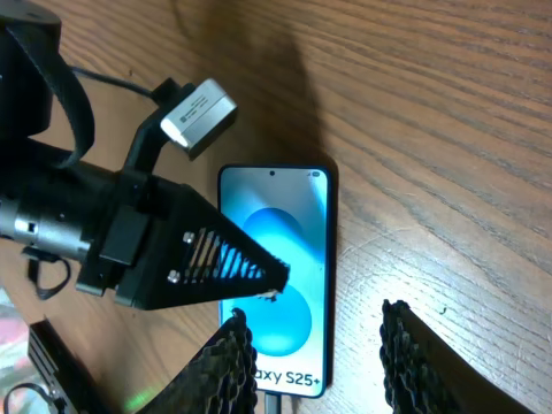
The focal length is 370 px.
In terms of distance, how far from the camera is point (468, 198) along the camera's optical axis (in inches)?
7.19

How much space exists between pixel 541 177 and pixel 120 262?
202mm

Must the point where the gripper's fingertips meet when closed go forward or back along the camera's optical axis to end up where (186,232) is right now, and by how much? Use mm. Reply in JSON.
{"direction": "forward", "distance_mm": 105}

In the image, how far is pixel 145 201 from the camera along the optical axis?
7.66 inches

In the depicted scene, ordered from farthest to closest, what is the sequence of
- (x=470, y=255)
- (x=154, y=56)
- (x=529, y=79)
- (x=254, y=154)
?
(x=154, y=56) → (x=254, y=154) → (x=470, y=255) → (x=529, y=79)

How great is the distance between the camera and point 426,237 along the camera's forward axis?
200mm

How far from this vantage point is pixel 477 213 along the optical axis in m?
0.181

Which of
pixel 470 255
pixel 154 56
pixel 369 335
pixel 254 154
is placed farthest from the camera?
pixel 154 56

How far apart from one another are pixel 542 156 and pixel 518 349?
9.4 centimetres

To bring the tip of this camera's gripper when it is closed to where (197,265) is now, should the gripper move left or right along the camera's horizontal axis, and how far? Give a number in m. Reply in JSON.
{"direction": "left", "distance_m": 0.050}

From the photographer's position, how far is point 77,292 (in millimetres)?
509

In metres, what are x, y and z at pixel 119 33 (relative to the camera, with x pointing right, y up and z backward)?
(-0.154, 0.171, -0.378)

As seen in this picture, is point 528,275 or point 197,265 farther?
point 197,265

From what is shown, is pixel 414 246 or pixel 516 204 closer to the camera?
pixel 516 204

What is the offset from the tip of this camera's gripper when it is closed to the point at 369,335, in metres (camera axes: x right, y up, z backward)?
(0.051, -0.046, -0.134)

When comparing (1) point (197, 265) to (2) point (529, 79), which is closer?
(2) point (529, 79)

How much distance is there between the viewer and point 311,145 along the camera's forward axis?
9.56 inches

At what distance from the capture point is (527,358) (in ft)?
0.565

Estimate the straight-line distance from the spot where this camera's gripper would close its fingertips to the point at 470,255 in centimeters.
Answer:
13.0

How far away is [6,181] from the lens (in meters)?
0.201

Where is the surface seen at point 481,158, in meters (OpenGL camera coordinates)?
(0.102, 0.024, -0.177)

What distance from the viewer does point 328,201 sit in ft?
0.763

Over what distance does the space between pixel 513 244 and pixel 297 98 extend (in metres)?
0.154

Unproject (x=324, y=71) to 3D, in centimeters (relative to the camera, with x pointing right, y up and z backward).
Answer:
(3.1, 8.4, -23.0)

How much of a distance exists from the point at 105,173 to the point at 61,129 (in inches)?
12.70

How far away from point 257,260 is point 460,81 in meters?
0.144

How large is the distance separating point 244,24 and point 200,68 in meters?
0.055
